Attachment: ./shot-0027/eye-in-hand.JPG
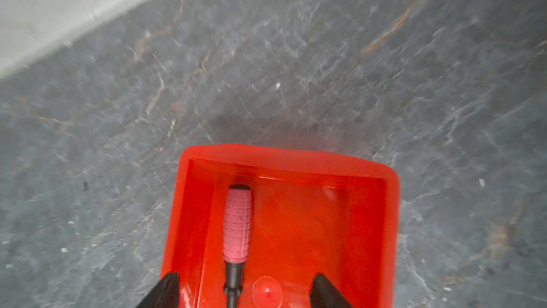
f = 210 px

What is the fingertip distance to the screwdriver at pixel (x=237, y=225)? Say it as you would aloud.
seven centimetres
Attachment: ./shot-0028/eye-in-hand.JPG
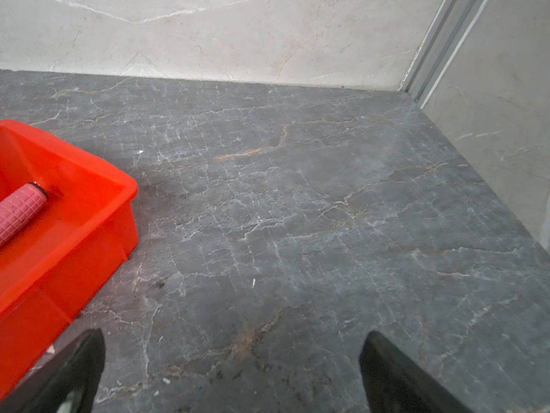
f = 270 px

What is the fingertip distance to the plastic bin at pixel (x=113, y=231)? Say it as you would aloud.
eleven centimetres
